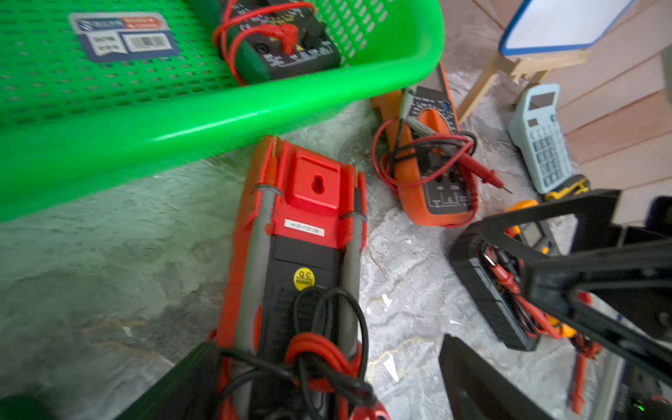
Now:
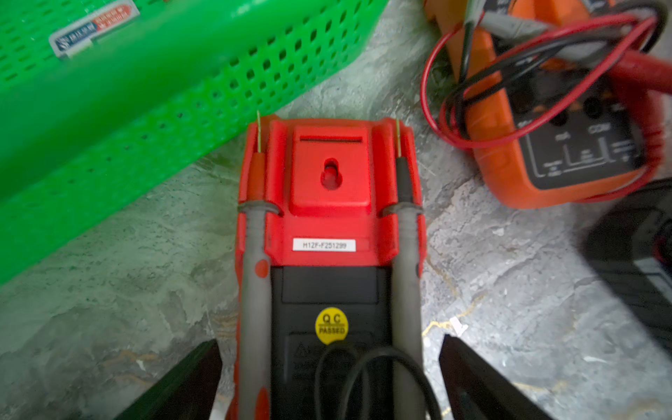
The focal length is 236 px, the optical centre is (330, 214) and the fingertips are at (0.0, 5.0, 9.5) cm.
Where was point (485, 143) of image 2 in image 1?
[405, 184]
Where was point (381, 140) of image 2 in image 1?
[346, 174]
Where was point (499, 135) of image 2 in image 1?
[413, 180]
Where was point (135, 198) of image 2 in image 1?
[142, 176]
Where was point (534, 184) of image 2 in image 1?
[428, 210]
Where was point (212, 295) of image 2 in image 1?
[209, 269]
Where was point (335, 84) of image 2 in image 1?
[317, 128]
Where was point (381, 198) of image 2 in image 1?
[343, 207]
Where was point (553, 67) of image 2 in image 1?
[436, 152]
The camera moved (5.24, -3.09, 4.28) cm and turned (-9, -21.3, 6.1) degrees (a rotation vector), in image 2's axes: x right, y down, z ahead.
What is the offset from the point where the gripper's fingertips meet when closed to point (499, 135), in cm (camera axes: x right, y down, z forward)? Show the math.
In image 1: (413, 180)
Lens distortion: small
Without the rotation = (413, 180) rotated by (9, 21.3, -6.1) degrees = (532, 110)
Shift in x = 532 − 499 = 33 px
Pixels from centre = 532 − 330 = 202 px
Depth = (focal length × move right − pixels from centre × move ahead) / shift = (236 × 5.24 − 202 × 4.28) / 33 = (1236.64 − 864.56) / 33 = 372.08 / 33 = 11.3 cm
Right of the camera ≈ 8.1 cm
Down from the camera ≈ -3.6 cm
Offset = (right, down, depth) − fingertips = (8.1, -3.6, 11.3) − (0.0, 5.0, 9.5) = (8.1, -8.6, 1.8) cm
Is that point where the fingertips would close? no
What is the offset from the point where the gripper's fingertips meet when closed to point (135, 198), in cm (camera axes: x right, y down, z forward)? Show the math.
In image 1: (142, 176)
Lens distortion: small
Without the rotation = (142, 176) rotated by (9, 21.3, -6.1) degrees = (250, 160)
Shift in x = 250 − 135 = 115 px
Pixels from centre = 250 − 330 = -80 px
Depth = (focal length × move right − pixels from centre × move ahead) / shift = (236 × 5.24 − (-80) × 4.28) / 115 = (1236.64 − (-342.4)) / 115 = 1579.04 / 115 = 13.7 cm
Right of the camera = (x − centre x) × depth / focal length = (135 − 330) × 13.7 / 236 = -11.3 cm
Down from the camera = (y − centre y) × depth / focal length = (198 − 214) × 13.7 / 236 = -0.9 cm
Offset = (right, down, depth) − fingertips = (-11.3, -0.9, 13.7) − (0.0, 5.0, 9.5) = (-11.3, -5.9, 4.2) cm
Is that point where the fingertips would close? no
